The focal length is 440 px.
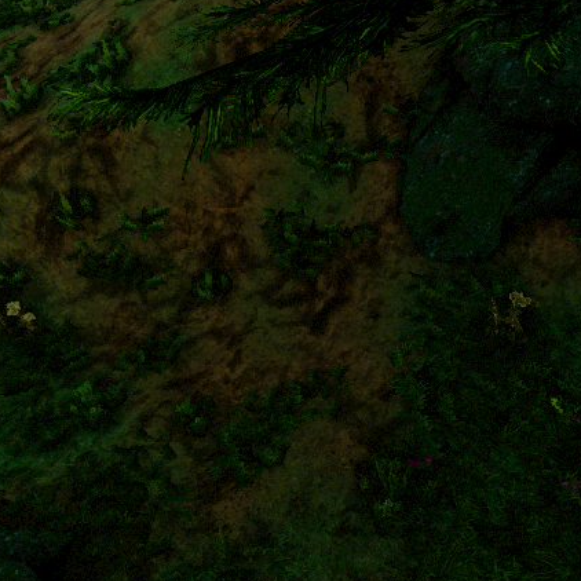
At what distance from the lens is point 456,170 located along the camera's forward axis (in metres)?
6.05

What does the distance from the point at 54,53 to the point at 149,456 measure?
842cm

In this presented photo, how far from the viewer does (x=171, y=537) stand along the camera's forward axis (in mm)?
3782

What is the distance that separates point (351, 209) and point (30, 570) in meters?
5.53

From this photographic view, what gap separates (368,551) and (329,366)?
7.16 ft

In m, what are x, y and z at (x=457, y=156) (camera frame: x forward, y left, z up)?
(6.09, -2.39, 1.91)

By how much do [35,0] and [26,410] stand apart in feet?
42.9

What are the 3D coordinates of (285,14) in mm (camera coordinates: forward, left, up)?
(1837, 13, 1147)

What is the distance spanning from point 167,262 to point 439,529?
17.7 feet

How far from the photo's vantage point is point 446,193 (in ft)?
19.9

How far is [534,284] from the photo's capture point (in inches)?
207

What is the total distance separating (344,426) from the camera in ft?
14.8

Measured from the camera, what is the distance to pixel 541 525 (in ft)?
11.0

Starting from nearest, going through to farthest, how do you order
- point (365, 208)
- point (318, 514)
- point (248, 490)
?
point (318, 514) < point (248, 490) < point (365, 208)

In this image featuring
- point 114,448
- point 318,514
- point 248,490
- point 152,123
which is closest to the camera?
point 318,514

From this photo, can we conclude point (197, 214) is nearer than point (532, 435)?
No

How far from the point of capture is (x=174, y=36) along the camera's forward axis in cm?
751

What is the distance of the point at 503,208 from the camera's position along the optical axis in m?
5.66

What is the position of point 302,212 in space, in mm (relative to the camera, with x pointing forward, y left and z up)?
(6966, -209, 1229)

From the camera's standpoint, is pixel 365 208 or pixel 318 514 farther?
pixel 365 208

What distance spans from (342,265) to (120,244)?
352 cm

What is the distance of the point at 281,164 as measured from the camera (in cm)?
716

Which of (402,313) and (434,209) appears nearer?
(402,313)
